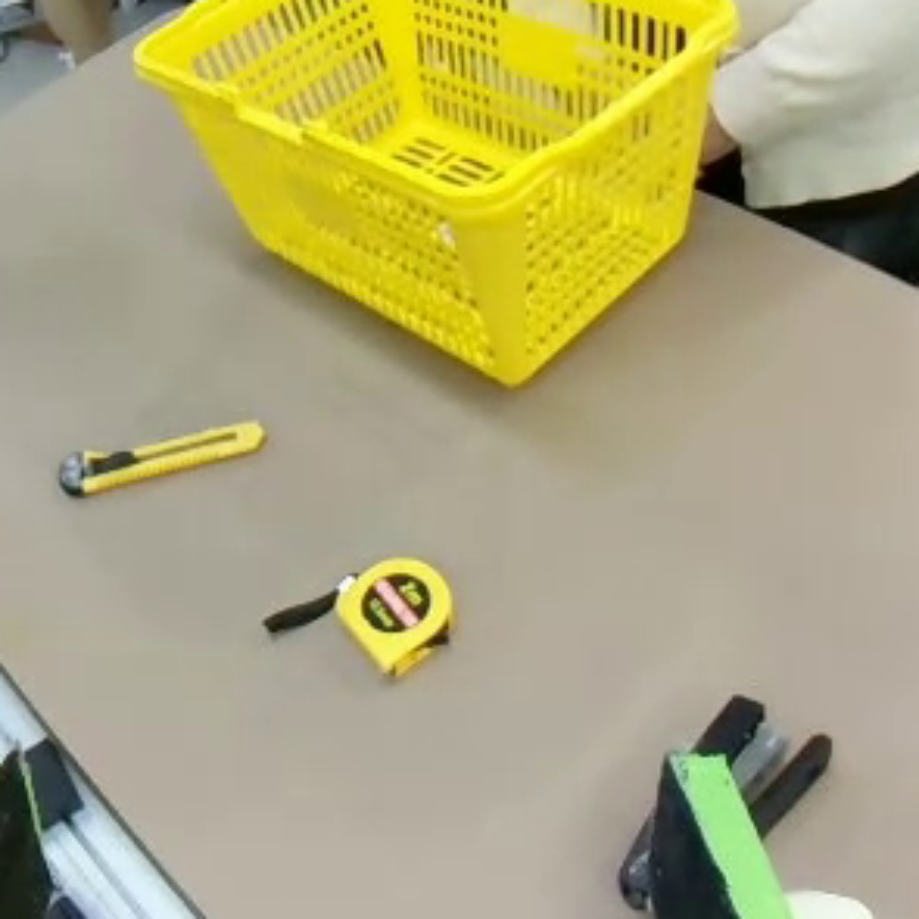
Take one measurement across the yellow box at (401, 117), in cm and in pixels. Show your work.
True span: about 39.2 cm
Edge pixels: (149, 36), (686, 210)
Span in the image = sqrt((686 - 149)^2 + (210 - 36)^2) = 564 px
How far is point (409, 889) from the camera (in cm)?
52.4
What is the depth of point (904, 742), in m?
0.506
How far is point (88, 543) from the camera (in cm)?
72.1
